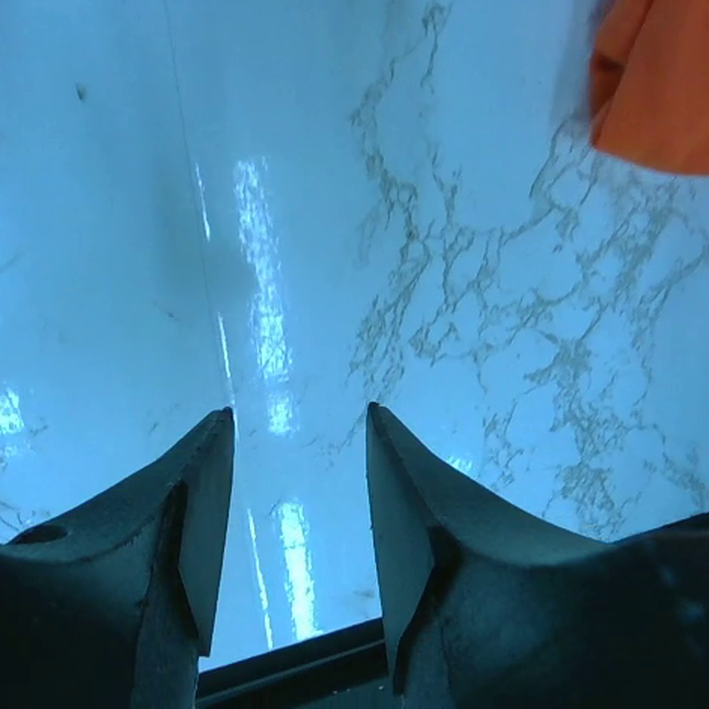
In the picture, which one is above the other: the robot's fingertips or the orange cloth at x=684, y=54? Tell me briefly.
The orange cloth at x=684, y=54 appears above the robot's fingertips in the picture.
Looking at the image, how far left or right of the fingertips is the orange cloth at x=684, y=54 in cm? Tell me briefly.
Looks like 12.2 cm right.
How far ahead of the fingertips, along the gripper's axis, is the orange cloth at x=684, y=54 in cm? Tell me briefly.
10.8 cm.
